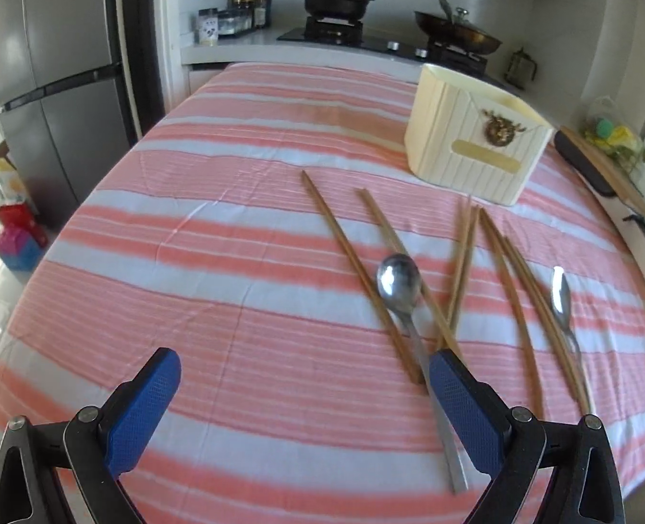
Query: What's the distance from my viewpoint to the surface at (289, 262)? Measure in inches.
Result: 9.1
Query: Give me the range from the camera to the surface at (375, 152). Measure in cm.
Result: 35.8
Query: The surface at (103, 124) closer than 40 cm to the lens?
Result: no
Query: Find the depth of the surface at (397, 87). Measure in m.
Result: 0.595
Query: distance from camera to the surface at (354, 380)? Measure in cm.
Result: 17.6
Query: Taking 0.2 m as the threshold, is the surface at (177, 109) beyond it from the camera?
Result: yes
